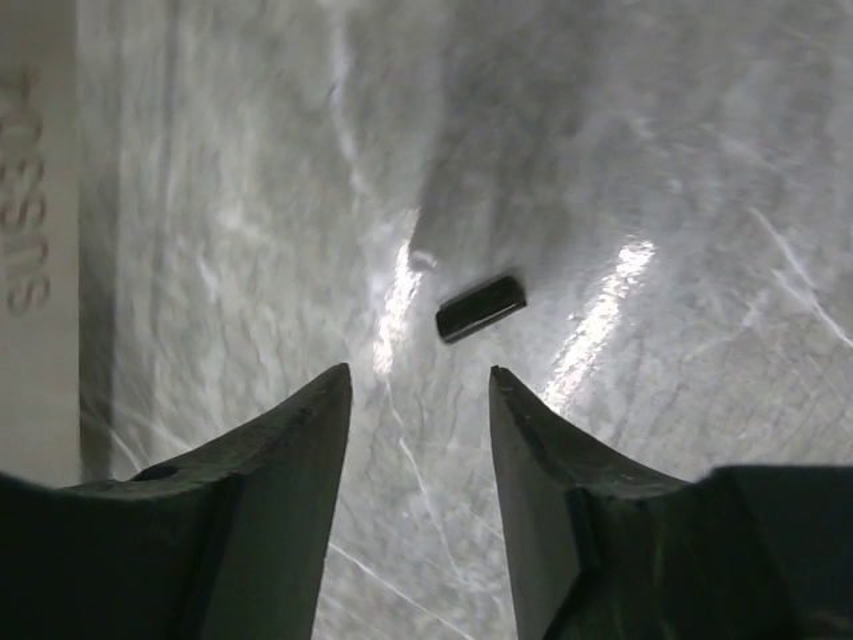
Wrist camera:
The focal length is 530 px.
side shift to align with the black pen cap at x=480, y=307: 0.020 m right.
the black pen cap at x=480, y=307 depth: 0.177 m.
